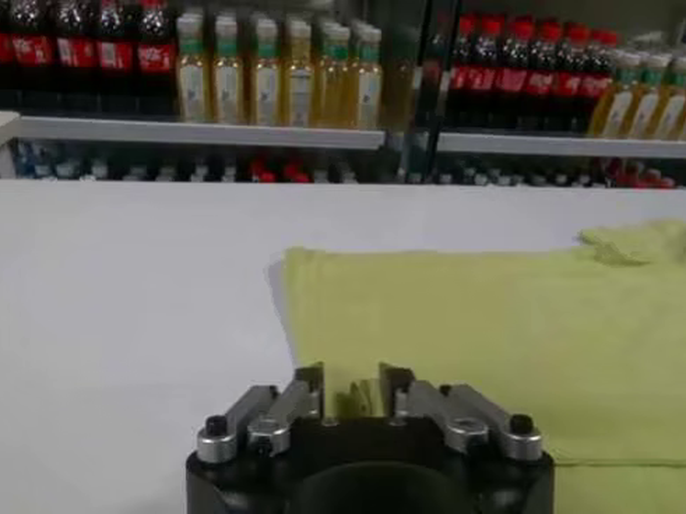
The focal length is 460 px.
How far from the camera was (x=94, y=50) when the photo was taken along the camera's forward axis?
32.56 inches

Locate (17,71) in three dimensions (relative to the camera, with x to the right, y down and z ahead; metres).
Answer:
(-0.595, -0.338, 0.816)

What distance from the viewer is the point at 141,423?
8.66 inches

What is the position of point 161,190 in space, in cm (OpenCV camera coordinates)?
(-18.2, -6.6, 45.4)

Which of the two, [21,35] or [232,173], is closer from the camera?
[21,35]

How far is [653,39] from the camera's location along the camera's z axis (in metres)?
1.407

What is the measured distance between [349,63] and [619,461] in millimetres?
903

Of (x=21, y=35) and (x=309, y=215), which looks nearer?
(x=309, y=215)

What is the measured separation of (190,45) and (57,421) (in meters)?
0.824

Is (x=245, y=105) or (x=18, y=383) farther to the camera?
(x=245, y=105)

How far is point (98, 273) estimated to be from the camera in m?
0.324

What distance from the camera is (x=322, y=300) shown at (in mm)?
323

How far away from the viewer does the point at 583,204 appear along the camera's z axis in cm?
53.5

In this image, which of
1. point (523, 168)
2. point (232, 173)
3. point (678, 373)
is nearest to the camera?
point (678, 373)

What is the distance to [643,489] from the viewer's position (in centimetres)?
21.7

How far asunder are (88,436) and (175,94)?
0.832m

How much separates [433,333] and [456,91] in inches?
33.50

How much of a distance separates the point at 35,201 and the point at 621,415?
48.1cm

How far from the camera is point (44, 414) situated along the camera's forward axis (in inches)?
8.60

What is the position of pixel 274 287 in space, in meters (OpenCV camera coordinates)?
(-0.050, 0.022, 0.333)

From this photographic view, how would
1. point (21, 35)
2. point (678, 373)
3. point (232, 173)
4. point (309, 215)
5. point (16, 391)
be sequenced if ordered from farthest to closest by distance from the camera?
point (232, 173) → point (21, 35) → point (309, 215) → point (678, 373) → point (16, 391)

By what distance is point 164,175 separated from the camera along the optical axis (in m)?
1.060

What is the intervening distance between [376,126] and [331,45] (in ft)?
0.617
